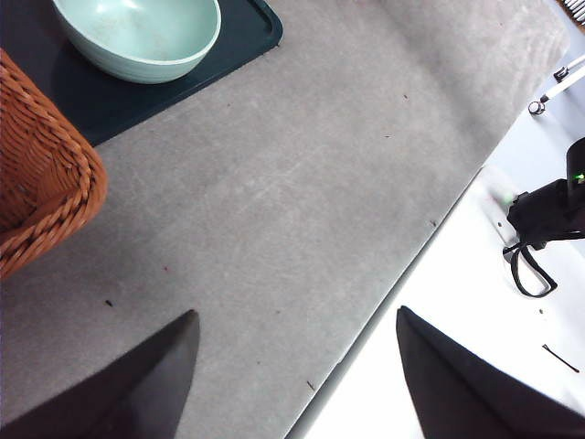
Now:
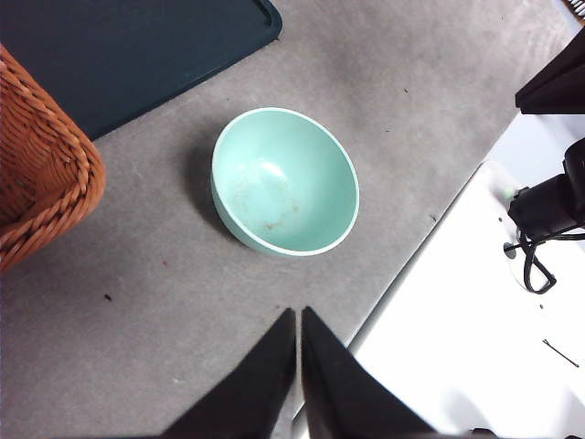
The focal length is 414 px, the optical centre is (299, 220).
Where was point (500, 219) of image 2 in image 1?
[499, 224]
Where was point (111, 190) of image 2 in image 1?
[112, 196]
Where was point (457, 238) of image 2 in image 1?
[457, 243]
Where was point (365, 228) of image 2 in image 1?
[365, 233]
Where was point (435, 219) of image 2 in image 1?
[435, 225]
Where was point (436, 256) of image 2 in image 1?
[436, 261]
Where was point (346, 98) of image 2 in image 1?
[346, 104]
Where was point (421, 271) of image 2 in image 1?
[421, 276]
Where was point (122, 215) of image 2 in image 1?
[123, 221]
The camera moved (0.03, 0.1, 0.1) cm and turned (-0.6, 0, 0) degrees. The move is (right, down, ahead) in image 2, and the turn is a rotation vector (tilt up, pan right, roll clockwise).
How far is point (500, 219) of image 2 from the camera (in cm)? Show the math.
In image 1: (499, 224)
Lens distortion: small
Corrected for the turn = (499, 224) rotated by (0.6, 0, 0) degrees = (499, 220)
Shift in x = 499 - 500 = -1 px, too small to triangulate
Depth: about 48.7 cm
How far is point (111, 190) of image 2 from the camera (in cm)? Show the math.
In image 1: (112, 196)
Lens distortion: small
Corrected for the turn = (112, 196) rotated by (0.6, 0, 0) degrees = (112, 192)
Shift in y = 192 - 190 = 2 px, too small to triangulate
Depth: about 30.3 cm
